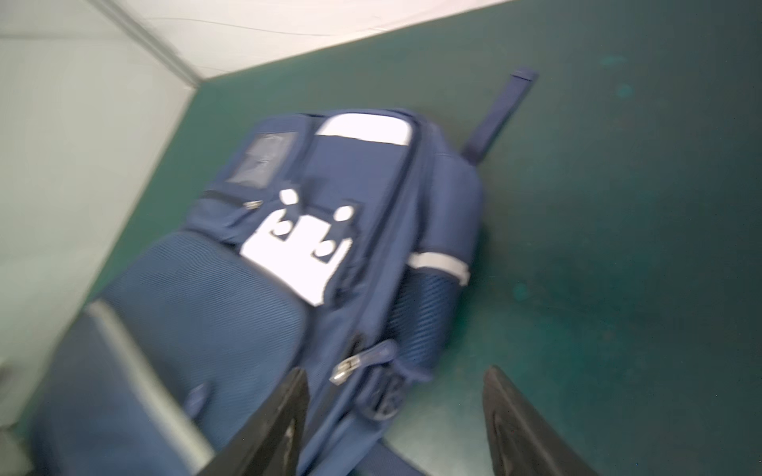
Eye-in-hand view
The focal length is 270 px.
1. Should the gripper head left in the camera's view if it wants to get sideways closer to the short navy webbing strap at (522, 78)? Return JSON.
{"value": "no"}
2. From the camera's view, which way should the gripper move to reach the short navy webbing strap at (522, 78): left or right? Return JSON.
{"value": "right"}
